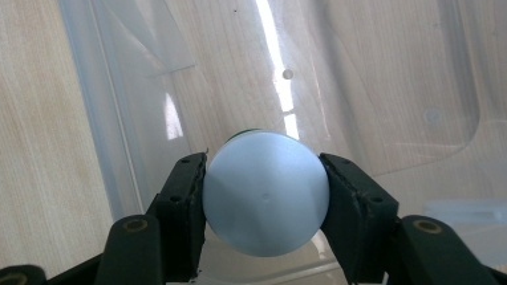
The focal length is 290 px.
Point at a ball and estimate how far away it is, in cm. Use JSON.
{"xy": [264, 192], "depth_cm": 8.7}
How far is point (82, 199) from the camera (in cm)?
17.6
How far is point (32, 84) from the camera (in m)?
0.173
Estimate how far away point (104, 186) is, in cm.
17.6
